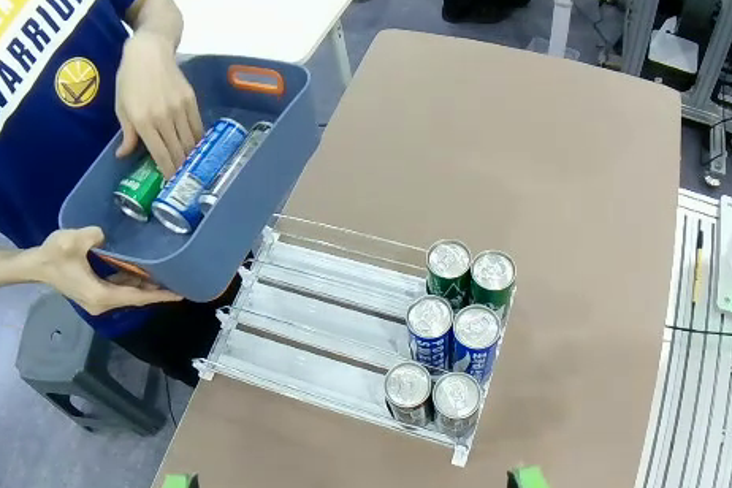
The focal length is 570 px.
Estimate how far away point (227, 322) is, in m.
0.800
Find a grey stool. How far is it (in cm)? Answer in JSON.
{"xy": [62, 362], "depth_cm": 137.6}
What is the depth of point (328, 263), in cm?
82.0
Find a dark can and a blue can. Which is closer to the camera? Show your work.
Dark can: pixel (446, 255), depth ≈ 64.7 cm
Blue can: pixel (175, 208), depth ≈ 56.9 cm
Depths: 56.9 < 64.7
Closer to the camera: blue can
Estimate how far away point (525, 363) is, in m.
0.724
